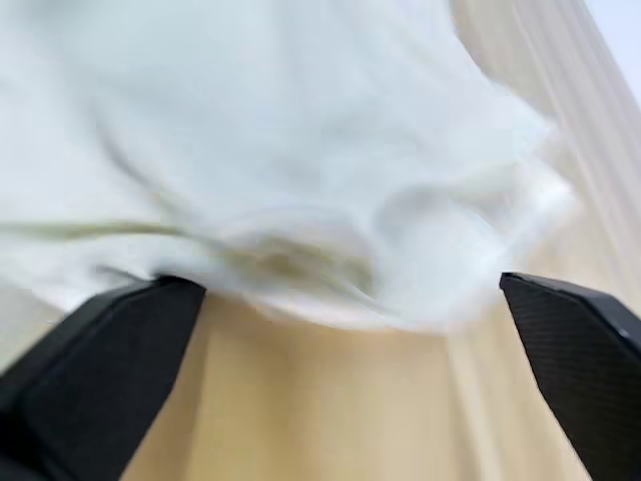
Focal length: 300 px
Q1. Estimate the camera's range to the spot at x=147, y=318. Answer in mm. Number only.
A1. 67

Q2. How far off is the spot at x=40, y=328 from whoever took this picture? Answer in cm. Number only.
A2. 7.7

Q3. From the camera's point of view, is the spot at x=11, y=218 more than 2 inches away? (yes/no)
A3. Yes.

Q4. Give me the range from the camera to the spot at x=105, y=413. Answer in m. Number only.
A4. 0.055

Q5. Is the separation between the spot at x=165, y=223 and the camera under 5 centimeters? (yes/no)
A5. No.

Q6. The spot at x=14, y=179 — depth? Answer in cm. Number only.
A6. 7.6

